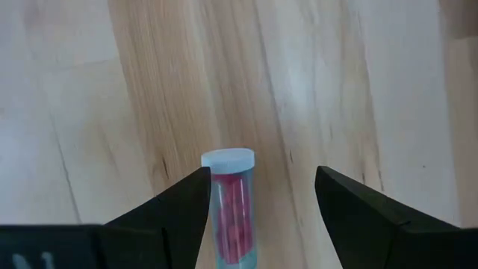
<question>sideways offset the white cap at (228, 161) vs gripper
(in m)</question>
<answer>Left: 0.017 metres.</answer>
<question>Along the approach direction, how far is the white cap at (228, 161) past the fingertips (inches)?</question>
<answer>0.2 inches.</answer>
